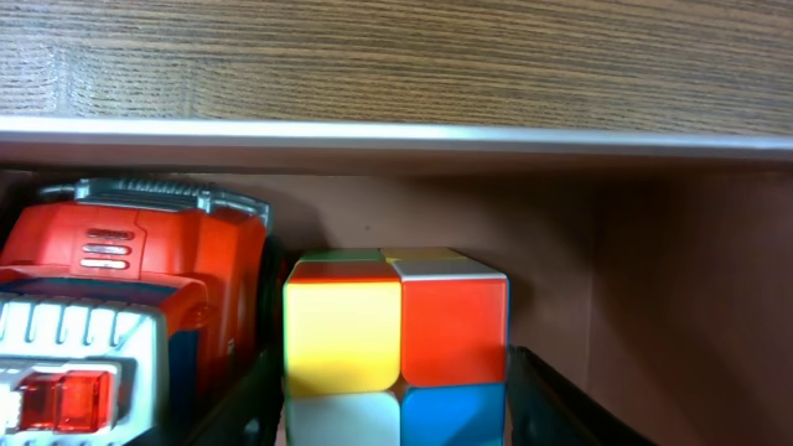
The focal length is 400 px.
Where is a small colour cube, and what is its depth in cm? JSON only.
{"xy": [342, 295], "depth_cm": 8.5}
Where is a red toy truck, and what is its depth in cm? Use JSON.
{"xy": [130, 258], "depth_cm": 8.2}
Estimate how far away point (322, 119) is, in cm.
13.4
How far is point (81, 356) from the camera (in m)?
0.063
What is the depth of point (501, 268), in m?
0.143
